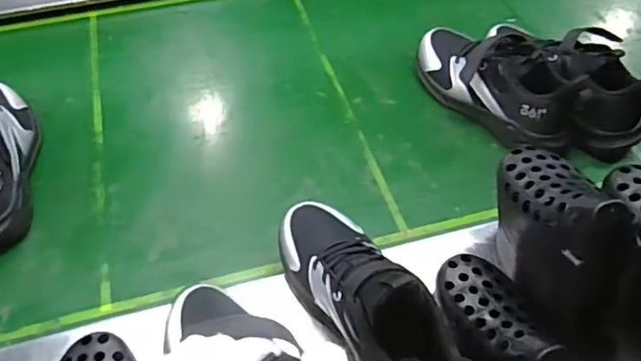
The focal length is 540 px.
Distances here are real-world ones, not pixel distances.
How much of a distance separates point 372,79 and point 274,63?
0.15 m

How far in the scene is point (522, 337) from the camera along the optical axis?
440 millimetres

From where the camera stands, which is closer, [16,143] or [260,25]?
[16,143]

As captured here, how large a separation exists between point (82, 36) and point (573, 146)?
0.75m

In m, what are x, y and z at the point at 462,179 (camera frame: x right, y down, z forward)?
(0.178, -0.001, 0.690)

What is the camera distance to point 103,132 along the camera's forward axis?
0.71 m

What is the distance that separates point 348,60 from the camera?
0.82 metres

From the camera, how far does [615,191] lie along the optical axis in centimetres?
50.4

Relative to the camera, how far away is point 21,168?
63.4 cm

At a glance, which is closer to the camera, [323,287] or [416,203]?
[323,287]

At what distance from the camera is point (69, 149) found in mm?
689

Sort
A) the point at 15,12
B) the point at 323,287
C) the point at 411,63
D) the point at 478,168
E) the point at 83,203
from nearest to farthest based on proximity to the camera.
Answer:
the point at 323,287
the point at 83,203
the point at 478,168
the point at 411,63
the point at 15,12

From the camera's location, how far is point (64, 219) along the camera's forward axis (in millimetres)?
619

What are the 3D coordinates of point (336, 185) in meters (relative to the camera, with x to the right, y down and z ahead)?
(0.019, 0.006, 0.658)

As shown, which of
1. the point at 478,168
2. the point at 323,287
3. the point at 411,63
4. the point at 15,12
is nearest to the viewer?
the point at 323,287

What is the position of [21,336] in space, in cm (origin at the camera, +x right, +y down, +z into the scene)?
(-30.0, 15.6, 53.7)

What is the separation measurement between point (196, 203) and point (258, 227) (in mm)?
85

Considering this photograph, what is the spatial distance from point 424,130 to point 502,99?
0.11 meters

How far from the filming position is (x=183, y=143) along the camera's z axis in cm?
70.5

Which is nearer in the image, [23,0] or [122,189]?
[122,189]

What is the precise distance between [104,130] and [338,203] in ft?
1.09

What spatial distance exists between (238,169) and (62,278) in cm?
23.5

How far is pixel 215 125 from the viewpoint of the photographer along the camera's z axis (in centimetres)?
72.6
